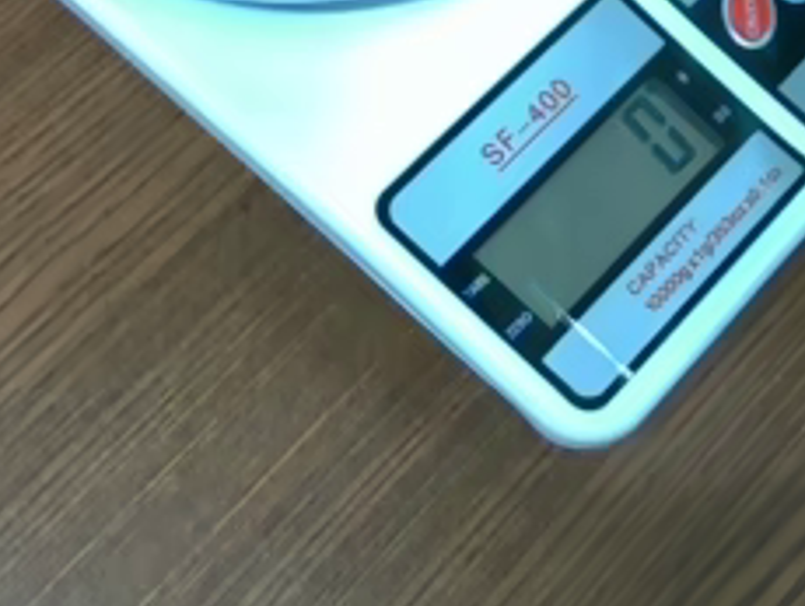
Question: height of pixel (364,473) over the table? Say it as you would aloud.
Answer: zero centimetres

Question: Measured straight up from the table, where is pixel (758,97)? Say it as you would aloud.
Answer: two centimetres

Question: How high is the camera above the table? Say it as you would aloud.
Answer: twenty-one centimetres

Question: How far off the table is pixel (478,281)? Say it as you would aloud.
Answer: two centimetres

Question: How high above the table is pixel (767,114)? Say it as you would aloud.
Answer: two centimetres

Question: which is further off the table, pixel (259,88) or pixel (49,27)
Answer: pixel (259,88)

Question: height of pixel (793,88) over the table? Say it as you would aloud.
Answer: two centimetres

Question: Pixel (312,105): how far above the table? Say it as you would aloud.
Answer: two centimetres

